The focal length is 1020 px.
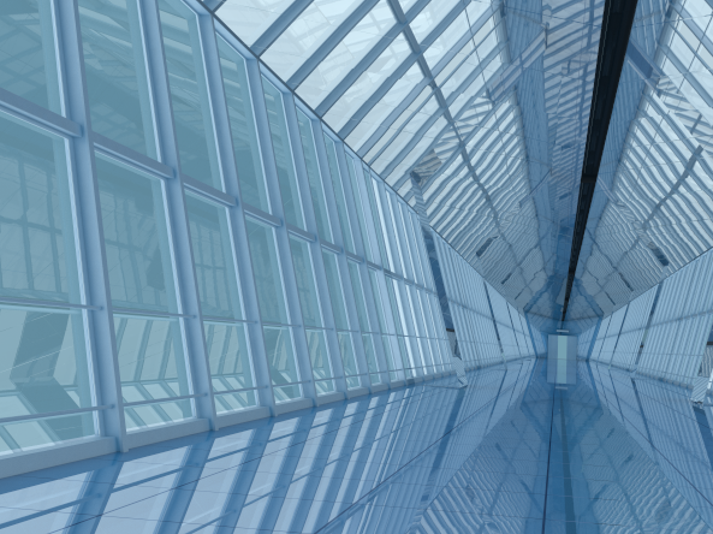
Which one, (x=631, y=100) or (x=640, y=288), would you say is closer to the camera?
(x=631, y=100)

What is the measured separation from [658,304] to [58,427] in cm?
2148

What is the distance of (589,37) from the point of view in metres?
9.02

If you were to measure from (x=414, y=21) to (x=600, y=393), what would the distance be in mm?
14679

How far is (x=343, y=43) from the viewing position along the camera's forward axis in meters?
11.9

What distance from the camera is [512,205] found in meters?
22.9

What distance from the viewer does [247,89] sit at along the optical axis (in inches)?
1285

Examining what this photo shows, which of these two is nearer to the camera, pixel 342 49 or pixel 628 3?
pixel 628 3

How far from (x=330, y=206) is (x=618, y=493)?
11.4 m

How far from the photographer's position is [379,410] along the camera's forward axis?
1349cm

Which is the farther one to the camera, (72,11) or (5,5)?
(5,5)

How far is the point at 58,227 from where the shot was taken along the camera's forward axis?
33.2 metres

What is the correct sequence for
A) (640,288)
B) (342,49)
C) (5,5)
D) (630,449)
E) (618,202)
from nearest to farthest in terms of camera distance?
1. (630,449)
2. (342,49)
3. (618,202)
4. (5,5)
5. (640,288)

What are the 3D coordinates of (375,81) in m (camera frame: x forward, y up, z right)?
(13.55, 2.44, 0.24)

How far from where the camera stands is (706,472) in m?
8.51

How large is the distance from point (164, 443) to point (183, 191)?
8.19 ft

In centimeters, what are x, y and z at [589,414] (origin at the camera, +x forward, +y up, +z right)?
(1531, -204, 334)

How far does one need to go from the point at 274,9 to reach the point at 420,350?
11914 millimetres

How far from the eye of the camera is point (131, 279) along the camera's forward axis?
30.1 metres

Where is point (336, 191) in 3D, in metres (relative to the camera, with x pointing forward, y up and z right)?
(33.34, 2.41, -0.67)

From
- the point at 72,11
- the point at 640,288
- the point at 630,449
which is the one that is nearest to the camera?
the point at 72,11

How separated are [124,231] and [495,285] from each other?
32.3 meters

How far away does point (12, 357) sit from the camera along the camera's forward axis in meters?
33.4
